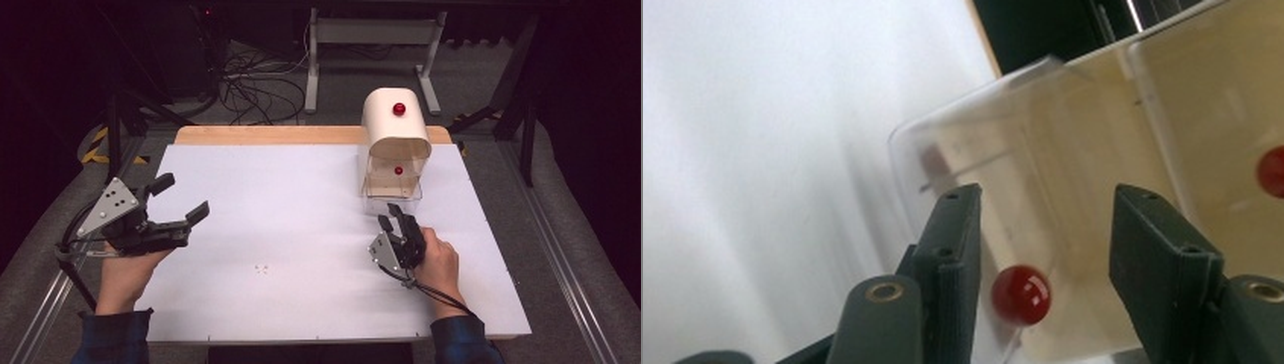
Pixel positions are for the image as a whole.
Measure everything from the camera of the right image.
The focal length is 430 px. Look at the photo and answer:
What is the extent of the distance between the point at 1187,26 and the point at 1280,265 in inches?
3.69

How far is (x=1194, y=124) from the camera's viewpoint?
14.8 cm

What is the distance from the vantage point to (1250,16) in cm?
14.0

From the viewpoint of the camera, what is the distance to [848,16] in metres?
0.20

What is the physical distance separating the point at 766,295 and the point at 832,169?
52mm

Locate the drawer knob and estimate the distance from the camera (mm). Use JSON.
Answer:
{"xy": [1022, 293], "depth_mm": 116}

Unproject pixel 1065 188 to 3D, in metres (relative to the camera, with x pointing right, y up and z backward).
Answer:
(0.042, -0.003, -0.177)

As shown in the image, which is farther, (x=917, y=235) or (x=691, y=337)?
(x=917, y=235)

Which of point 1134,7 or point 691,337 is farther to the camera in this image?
point 1134,7

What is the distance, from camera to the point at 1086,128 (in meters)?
0.17

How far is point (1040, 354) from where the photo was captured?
197 millimetres

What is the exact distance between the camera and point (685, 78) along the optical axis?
0.12m

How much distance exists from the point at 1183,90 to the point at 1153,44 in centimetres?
2.0

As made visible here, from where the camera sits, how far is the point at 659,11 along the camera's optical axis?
4.68 inches

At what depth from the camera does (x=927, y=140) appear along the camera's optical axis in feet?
0.66

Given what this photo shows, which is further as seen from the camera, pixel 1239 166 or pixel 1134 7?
pixel 1134 7

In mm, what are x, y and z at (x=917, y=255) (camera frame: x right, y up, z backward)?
(-7, -12, -73)

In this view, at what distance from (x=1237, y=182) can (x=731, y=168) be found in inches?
6.21
